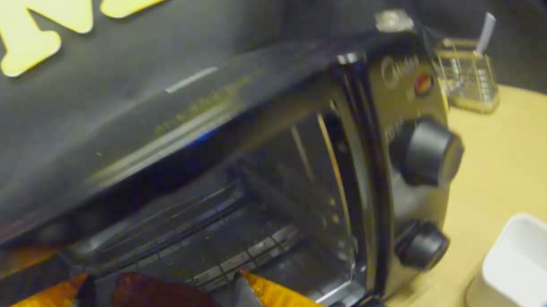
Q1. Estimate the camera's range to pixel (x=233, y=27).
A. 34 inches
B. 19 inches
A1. B.

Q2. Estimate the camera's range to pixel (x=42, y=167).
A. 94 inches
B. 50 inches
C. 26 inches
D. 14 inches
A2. D.

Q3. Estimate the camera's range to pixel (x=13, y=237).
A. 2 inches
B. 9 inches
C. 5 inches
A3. A.

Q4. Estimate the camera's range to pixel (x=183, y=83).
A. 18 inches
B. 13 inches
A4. A.

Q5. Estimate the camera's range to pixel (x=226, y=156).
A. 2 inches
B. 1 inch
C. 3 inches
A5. C.

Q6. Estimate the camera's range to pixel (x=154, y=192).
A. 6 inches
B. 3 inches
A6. B.

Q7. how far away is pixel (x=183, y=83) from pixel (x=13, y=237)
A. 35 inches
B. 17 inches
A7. B.

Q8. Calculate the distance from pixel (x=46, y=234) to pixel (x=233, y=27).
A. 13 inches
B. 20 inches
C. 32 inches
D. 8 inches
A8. B.

